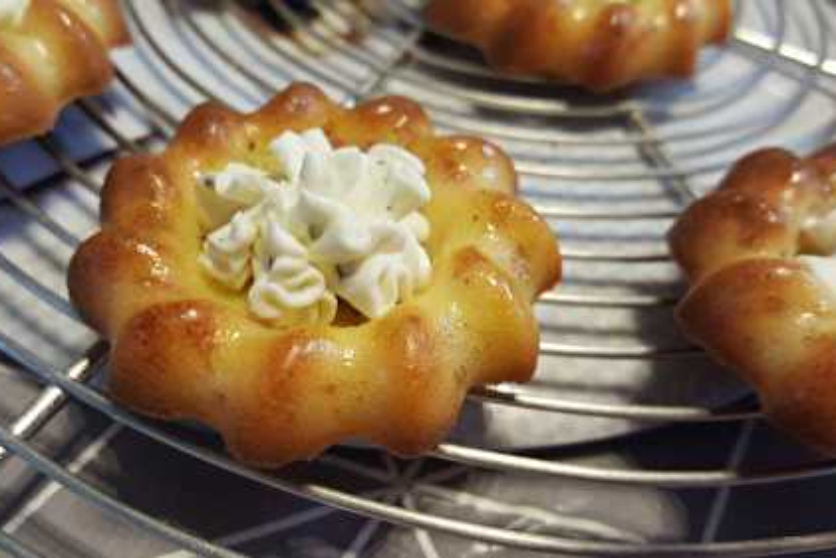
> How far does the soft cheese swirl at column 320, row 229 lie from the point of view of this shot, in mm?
235 mm.
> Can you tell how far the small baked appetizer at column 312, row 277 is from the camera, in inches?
9.0 in.
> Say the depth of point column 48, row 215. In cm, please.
26.8 cm.
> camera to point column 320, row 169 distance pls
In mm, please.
237 mm.
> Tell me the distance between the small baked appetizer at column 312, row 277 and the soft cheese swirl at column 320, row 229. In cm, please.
0.9 cm.
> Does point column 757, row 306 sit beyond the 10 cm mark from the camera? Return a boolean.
True
